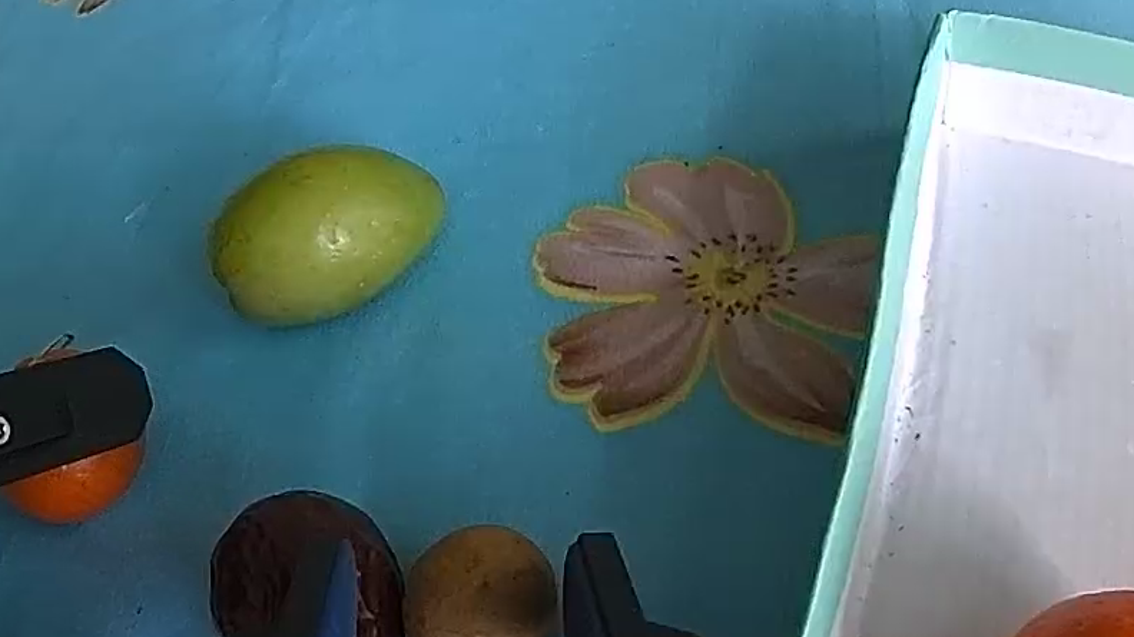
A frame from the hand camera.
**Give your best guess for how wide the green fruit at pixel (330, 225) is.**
4.9 cm.

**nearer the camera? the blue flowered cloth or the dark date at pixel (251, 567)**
The dark date.

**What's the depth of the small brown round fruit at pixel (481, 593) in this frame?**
12.7 cm.

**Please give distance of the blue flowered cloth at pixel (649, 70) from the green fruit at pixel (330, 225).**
9.6 cm.

